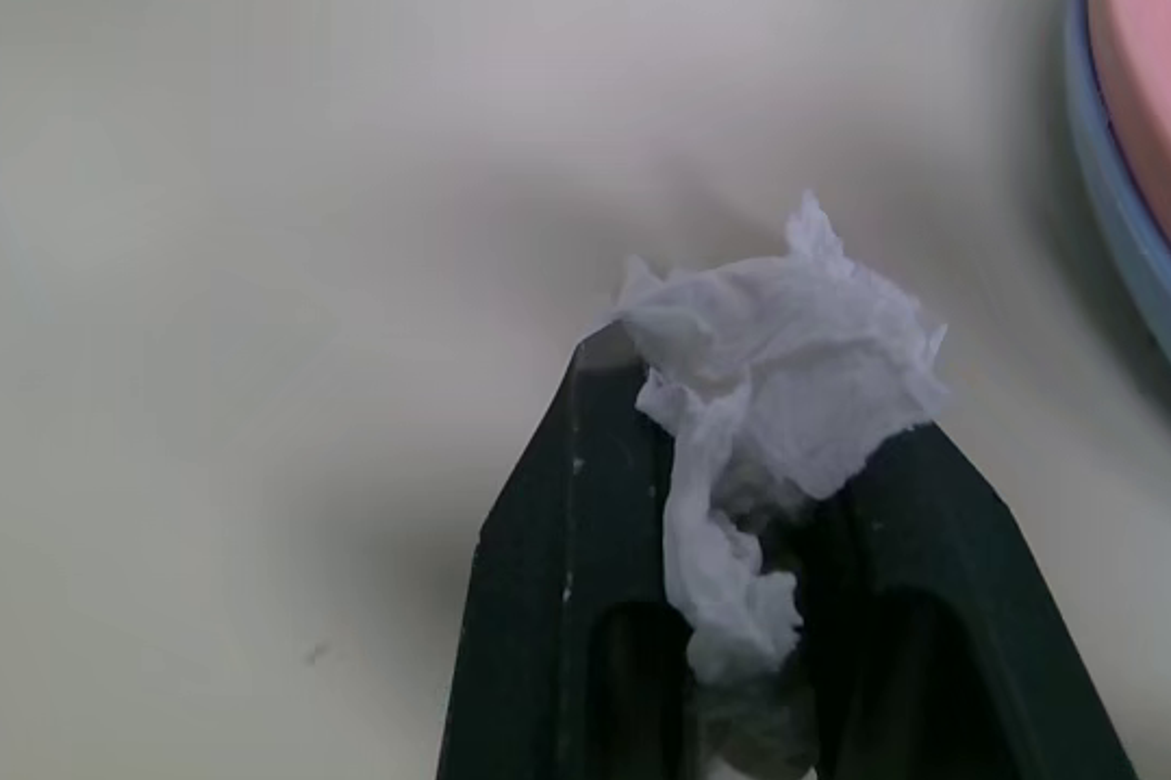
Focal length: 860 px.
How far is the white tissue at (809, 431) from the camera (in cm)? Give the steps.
Real size: about 2.1 cm
Edges: (675, 455), (934, 409)
Size in the image = sqrt((934 - 675)^2 + (455 - 409)^2) = 263 px
Distance from the camera = focal length * real size / size in the image = 860 * 2.1 / 263 = 6.9 cm
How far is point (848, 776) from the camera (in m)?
0.065
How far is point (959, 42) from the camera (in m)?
0.157
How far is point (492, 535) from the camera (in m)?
0.062
